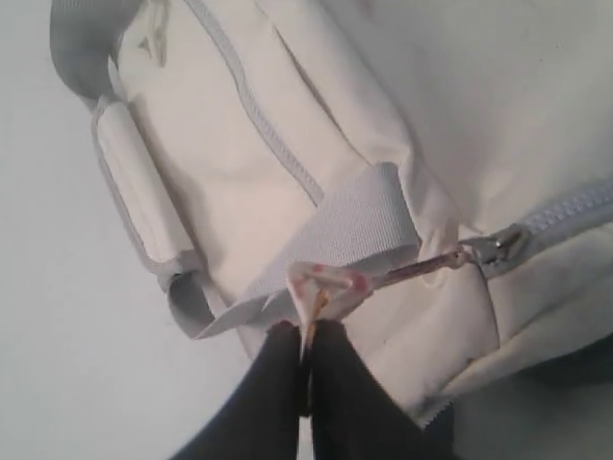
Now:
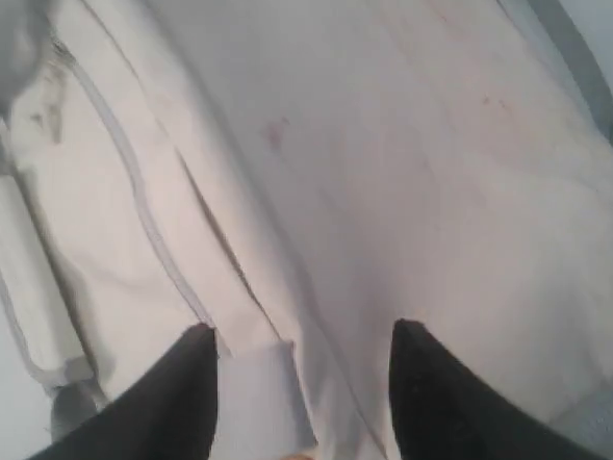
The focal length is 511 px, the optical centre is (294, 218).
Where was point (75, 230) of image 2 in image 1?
[181, 140]
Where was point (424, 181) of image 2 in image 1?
[511, 46]
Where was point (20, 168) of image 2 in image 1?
[129, 99]
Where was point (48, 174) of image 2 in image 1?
[153, 95]
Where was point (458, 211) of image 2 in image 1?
[551, 71]
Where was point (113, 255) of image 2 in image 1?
[215, 155]
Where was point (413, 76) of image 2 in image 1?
out of view
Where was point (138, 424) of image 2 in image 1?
on the gripper
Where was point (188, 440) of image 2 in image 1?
on the gripper
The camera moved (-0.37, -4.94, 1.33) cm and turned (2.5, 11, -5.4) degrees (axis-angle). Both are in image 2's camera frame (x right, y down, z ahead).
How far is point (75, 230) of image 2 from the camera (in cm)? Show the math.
Match in image 1: (181, 140)
Lens distortion: small
Without the rotation = (181, 140) rotated by (-2.5, -11, 5.4) degrees = (81, 143)
Disparity in y = 143 − 230 = -87 px
Pixels from centre = 143 − 218 = -75 px
Depth = (focal length × move down − pixels from centre × move ahead) / disparity = (511 × (-4.94) − (-75) × 1.33) / (-87) = (-2524.34 − (-99.75)) / (-87) = -2424.59 / (-87) = 27.9 cm
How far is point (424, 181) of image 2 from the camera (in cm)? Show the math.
Match in image 1: (511, 46)
Lens distortion: small
Without the rotation = (511, 46) rotated by (-2.5, -11, 5.4) degrees = (414, 95)
Disparity in y = 95 − 181 = -86 px
Pixels from centre = 95 − 218 = -123 px
Depth = (focal length × move down − pixels from centre × move ahead) / disparity = (511 × (-4.94) − (-123) × 1.33) / (-86) = (-2524.34 − (-163.59)) / (-86) = -2360.75 / (-86) = 27.5 cm
